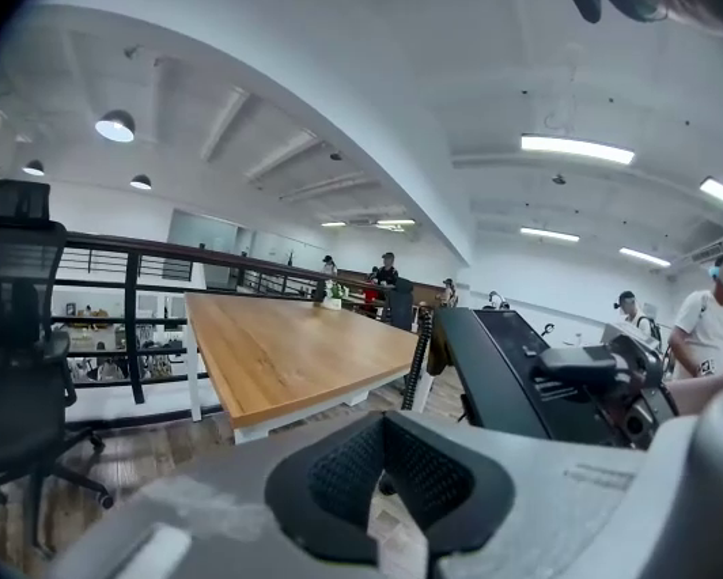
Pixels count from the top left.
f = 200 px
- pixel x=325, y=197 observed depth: 6.17 m
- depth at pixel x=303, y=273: 1.53 m
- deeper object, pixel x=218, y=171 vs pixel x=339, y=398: pixel x=218, y=171
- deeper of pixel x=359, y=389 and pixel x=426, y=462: pixel x=359, y=389
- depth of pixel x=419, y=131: 2.36 m
